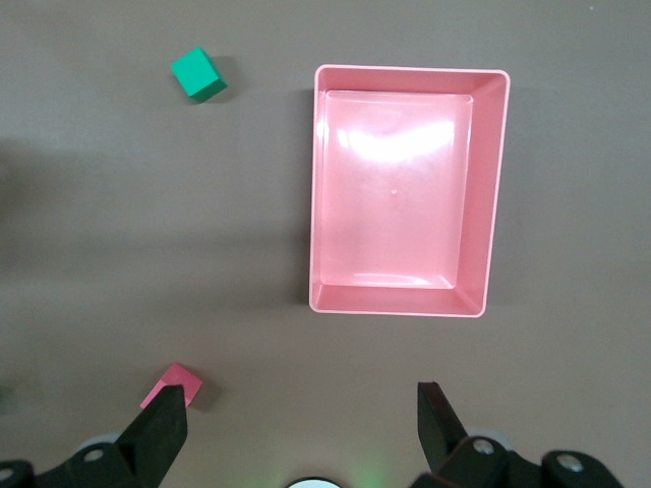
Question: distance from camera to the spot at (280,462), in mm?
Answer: 700 millimetres.

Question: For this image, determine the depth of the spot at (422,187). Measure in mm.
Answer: 601 millimetres.

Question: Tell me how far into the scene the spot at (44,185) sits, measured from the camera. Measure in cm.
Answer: 61.2 centimetres.

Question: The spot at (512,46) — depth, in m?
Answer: 0.561 metres.

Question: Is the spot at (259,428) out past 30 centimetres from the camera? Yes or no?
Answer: Yes.

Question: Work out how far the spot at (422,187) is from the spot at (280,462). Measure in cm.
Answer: 53.8 centimetres.

